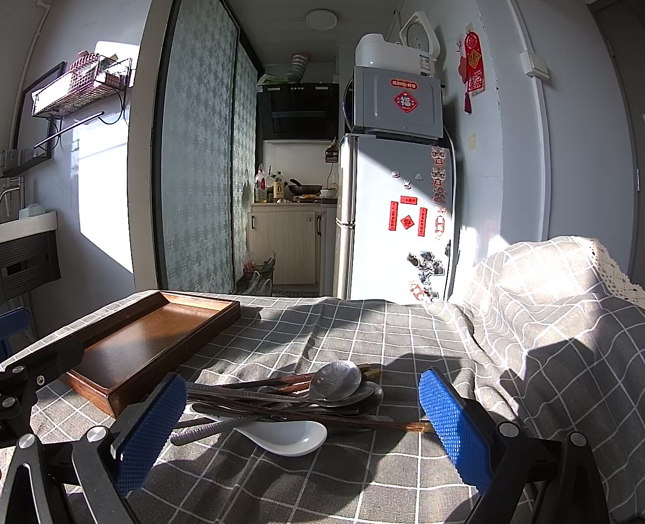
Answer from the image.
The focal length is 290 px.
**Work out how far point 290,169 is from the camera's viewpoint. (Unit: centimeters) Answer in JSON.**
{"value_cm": 260.5}

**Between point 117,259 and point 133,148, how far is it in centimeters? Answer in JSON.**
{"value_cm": 35.4}

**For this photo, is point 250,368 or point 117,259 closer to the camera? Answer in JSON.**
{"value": "point 250,368"}

